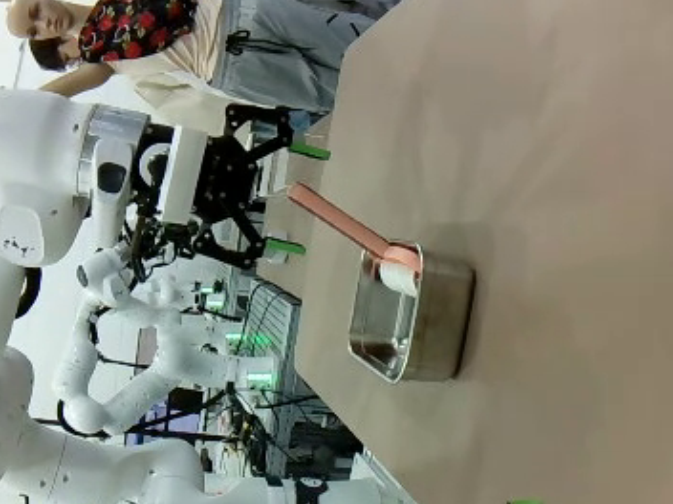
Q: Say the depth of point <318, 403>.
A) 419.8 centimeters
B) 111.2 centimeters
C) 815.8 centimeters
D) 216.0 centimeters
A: D
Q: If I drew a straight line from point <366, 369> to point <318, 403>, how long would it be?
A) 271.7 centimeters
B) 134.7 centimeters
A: B
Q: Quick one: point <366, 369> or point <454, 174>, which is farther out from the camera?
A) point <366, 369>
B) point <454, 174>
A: A
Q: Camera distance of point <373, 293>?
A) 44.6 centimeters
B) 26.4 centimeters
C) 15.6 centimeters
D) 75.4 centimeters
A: D
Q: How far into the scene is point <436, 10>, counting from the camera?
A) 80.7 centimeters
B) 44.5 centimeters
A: A
